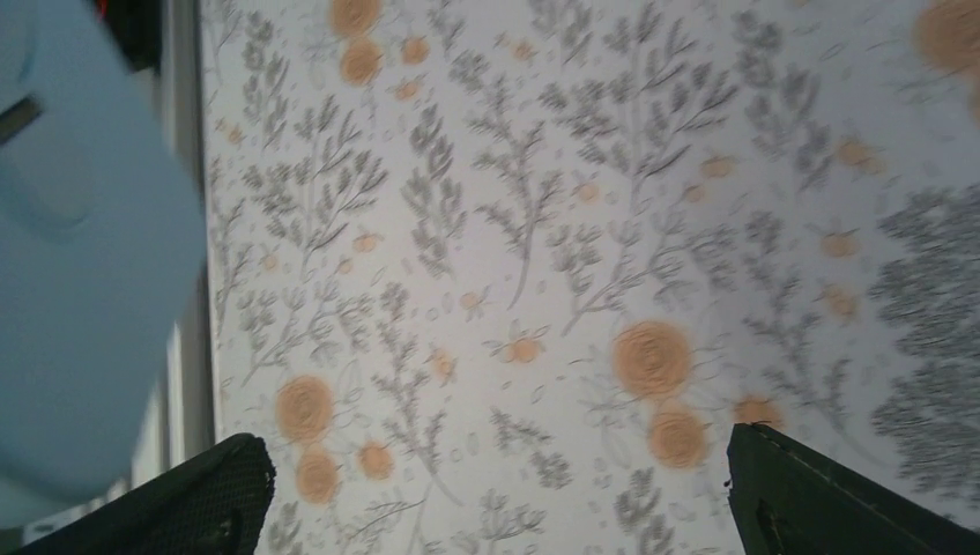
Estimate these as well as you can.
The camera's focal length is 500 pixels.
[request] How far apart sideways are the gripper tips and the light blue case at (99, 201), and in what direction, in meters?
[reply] Left: 0.067 meters.
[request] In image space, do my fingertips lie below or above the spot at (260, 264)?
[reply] Below.
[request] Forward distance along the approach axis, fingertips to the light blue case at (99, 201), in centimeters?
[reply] About 0.5 centimeters.
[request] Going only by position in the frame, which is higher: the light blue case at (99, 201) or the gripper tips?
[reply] The light blue case at (99, 201).
